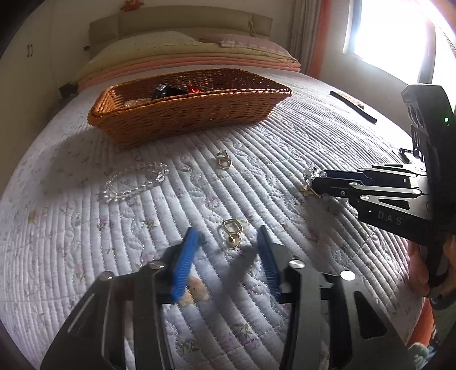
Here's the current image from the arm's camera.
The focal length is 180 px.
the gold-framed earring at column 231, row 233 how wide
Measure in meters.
0.014 meters

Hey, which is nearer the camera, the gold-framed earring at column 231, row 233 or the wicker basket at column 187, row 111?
the gold-framed earring

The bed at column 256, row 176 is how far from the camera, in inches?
6.8 inches

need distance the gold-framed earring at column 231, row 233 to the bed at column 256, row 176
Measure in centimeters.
6.8 centimeters

